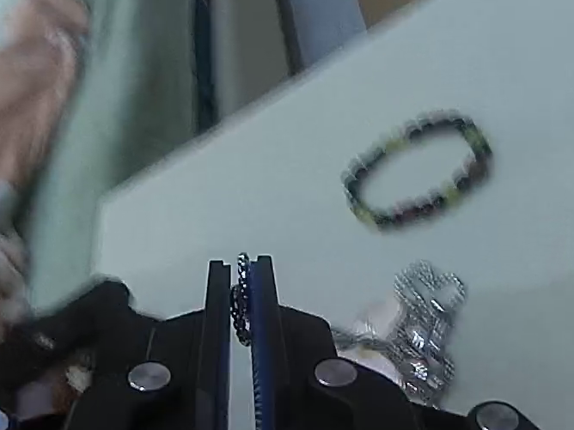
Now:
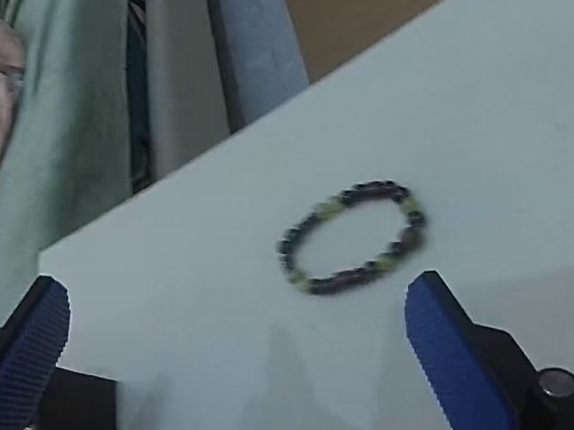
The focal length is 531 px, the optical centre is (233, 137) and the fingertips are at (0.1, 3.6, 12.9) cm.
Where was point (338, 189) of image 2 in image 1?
[404, 119]
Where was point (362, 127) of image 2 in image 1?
[426, 62]
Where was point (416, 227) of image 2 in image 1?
[482, 160]
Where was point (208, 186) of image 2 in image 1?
[272, 129]
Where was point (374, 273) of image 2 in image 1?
[439, 207]
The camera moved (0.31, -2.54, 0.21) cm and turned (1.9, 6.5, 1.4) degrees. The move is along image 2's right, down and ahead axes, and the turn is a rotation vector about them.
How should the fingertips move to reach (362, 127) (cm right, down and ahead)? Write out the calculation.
Same point in image 1: (426, 62)
Lens distortion: small
With the camera's turn undone = (426, 62) rotated by (-1.9, -6.5, -1.4) degrees = (358, 78)
Parallax in y = 78 - 127 = -49 px
Pixels from centre = 78 - 137 = -59 px
Depth = (focal length · move down - pixels from centre · move ahead) / parallax = (531 · (-2.54) - (-59) · 0.21) / (-49) = (-1348.74 - (-12.39)) / (-49) = -1336.35 / (-49) = 27.3 cm
Right of the camera = (x - centre x) · depth / focal length = (362 - 233) · 27.3 / 531 = 6.6 cm
Down from the camera = (y - centre y) · depth / focal length = (127 - 137) · 27.3 / 531 = -0.5 cm
From the fingertips = (right, down, depth) - fingertips = (6.6, -0.5, 27.3) - (0.1, 3.6, 12.9) = (6.5, -4.1, 14.4) cm
If I closed now, would that point be between the fingertips? no
